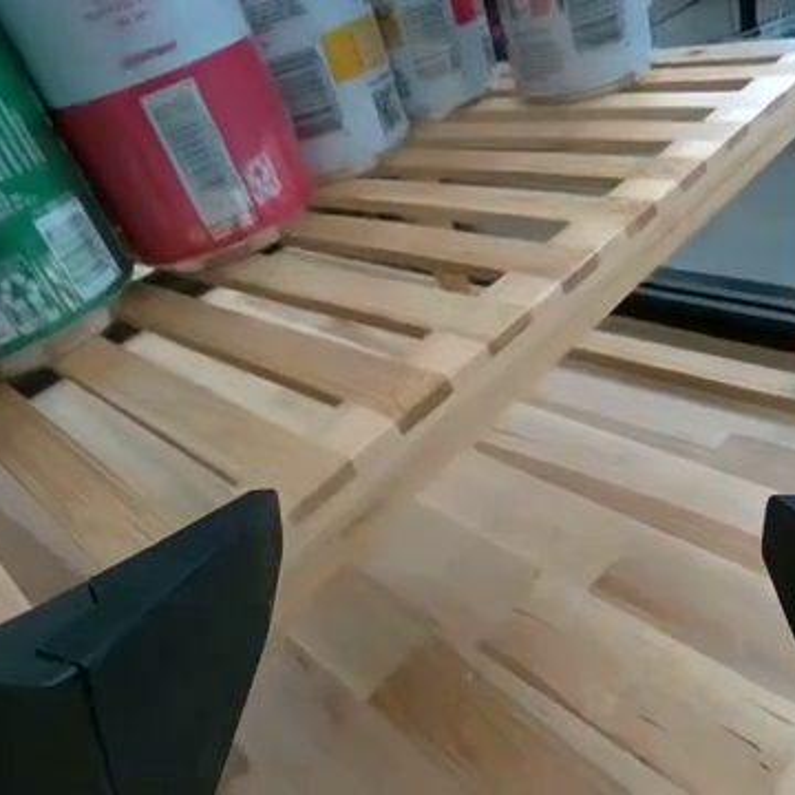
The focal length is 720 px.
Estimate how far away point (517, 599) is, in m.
0.31
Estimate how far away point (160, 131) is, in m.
0.20
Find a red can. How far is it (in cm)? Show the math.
Pixel: (146, 67)
Edges: (74, 150), (257, 48)
Apparent size = sqrt((257 - 74)^2 + (150 - 48)^2) = 210 px
Physical size ≈ 6.1 cm
Distance = focal length * physical size / apparent size = 720 * 6.1 / 210 = 20.9 cm
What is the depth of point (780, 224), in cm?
220.2
